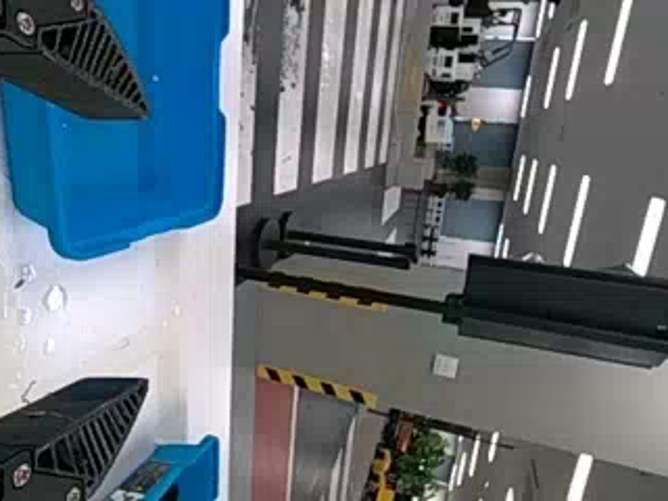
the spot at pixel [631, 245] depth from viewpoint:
426 cm
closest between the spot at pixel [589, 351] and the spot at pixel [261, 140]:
The spot at pixel [589, 351]
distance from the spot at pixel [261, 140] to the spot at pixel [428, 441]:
926 cm
